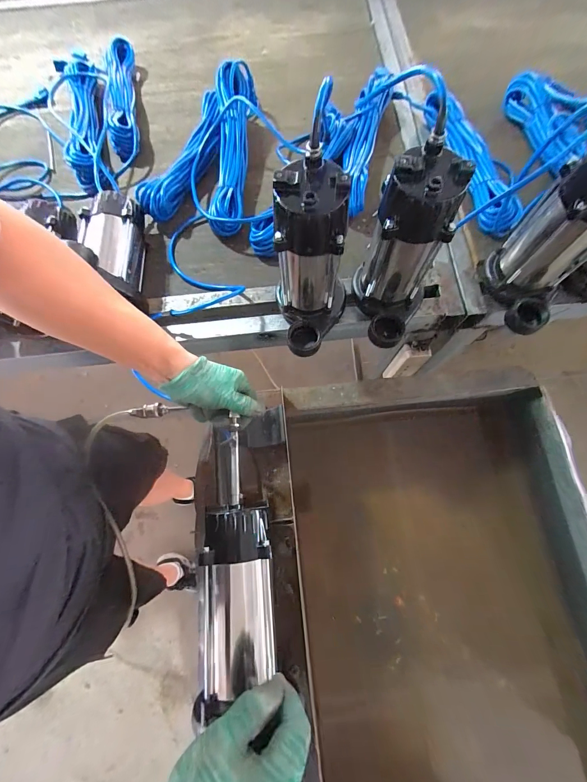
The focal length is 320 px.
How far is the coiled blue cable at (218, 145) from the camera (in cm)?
63.8
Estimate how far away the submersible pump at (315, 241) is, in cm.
45.1
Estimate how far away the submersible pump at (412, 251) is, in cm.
45.0
